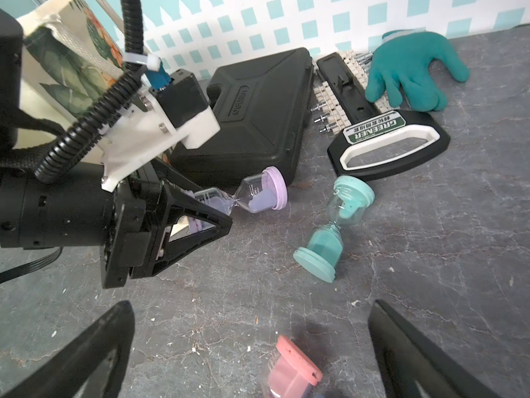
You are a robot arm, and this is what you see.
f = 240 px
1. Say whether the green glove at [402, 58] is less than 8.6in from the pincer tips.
no
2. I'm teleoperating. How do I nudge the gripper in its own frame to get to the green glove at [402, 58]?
right: 8.6in / up: 3.2in / forward: 13.1in
